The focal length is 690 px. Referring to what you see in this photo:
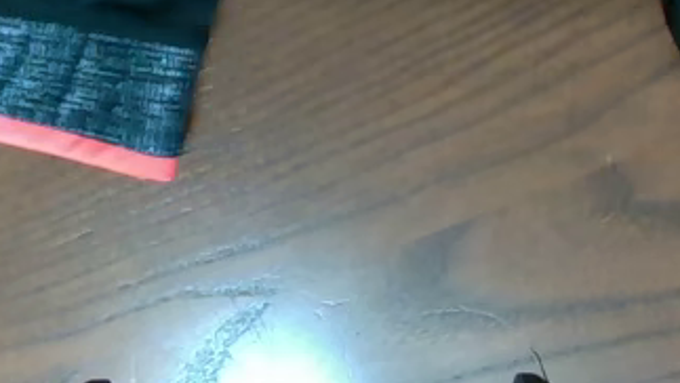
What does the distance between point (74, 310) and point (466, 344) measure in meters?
0.146

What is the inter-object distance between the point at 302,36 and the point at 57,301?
13.4 cm

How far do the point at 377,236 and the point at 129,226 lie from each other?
0.091 m

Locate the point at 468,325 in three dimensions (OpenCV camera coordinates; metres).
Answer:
(0.046, 0.049, 0.252)

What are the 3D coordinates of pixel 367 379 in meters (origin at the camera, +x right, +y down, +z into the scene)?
(0.010, 0.070, 0.256)

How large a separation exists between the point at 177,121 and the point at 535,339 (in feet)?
0.499

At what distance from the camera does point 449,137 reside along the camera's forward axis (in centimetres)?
24.3

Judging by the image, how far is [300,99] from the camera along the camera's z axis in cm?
24.2

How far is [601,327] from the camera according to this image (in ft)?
0.827

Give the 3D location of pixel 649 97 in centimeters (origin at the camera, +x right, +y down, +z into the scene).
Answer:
(10.7, -3.3, 24.1)

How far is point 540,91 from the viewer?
240 mm

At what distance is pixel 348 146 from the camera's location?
0.800 feet

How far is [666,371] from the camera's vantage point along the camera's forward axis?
254 mm

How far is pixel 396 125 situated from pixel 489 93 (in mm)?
34

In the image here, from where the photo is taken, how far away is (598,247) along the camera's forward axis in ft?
0.813

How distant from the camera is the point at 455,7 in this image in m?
0.237

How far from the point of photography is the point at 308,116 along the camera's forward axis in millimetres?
242

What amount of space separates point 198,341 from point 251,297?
2.7 centimetres
